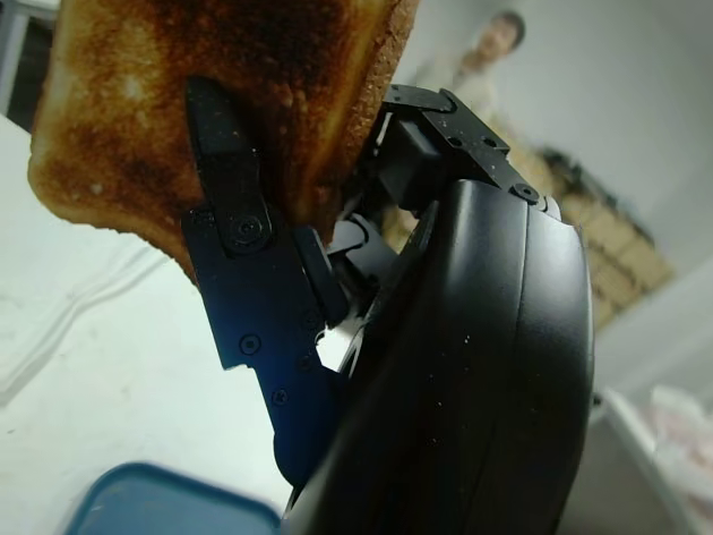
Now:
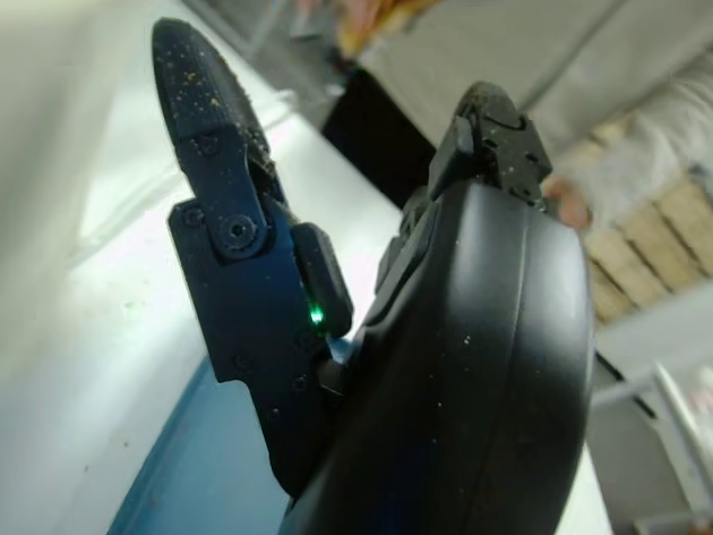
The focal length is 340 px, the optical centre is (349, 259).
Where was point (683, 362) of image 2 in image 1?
[647, 375]
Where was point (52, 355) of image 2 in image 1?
out of view
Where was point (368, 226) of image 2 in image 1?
hidden
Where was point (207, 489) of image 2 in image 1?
out of view
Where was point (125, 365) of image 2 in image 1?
out of view
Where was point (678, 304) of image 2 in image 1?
[628, 320]
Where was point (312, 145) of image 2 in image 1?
hidden
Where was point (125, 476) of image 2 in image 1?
out of view
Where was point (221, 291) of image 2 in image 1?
on the gripper
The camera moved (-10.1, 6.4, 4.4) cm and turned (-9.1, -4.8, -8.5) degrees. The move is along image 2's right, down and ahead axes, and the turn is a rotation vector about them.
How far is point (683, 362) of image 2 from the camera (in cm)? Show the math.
Match in image 1: (647, 375)
Lens distortion: too large to triangulate
Depth by eye ≈ 242.3 cm
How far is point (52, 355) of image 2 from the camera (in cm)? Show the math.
Match in image 1: out of view, so can't triangulate
Depth by eye ≈ 15.7 cm
